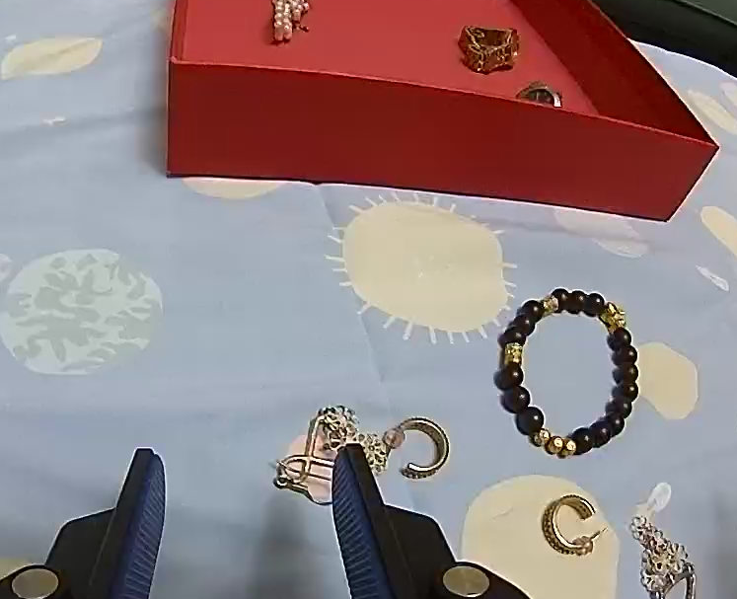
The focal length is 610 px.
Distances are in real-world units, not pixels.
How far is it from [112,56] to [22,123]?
65 mm

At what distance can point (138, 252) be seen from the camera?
190 millimetres

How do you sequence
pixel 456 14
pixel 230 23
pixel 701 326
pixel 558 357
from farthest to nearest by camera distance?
1. pixel 456 14
2. pixel 230 23
3. pixel 701 326
4. pixel 558 357

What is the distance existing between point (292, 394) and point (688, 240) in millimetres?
217

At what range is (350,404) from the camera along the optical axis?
0.175m

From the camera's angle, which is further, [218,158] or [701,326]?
[701,326]

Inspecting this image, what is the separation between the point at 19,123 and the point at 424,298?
178mm

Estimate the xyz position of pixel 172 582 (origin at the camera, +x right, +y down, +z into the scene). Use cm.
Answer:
(-4.5, 6.9, 13.0)

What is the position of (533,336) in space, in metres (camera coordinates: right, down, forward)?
(0.058, 0.012, 0.210)

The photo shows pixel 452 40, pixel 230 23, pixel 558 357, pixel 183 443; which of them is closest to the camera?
pixel 183 443

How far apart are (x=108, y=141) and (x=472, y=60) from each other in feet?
0.672

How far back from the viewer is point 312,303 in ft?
0.637

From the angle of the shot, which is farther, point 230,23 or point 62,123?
point 230,23

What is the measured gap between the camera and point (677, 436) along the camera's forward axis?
0.652 feet

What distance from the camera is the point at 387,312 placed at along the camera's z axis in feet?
0.653

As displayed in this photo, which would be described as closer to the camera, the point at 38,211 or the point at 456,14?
the point at 38,211

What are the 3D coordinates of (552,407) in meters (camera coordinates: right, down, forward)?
(0.061, 0.034, 0.193)

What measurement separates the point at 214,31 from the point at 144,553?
0.883 ft

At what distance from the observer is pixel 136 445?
0.492 feet

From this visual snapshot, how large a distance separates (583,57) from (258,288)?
0.270 meters

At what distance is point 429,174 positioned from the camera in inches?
9.25

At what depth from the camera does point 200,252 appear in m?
0.197

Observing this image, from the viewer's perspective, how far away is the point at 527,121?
0.719ft
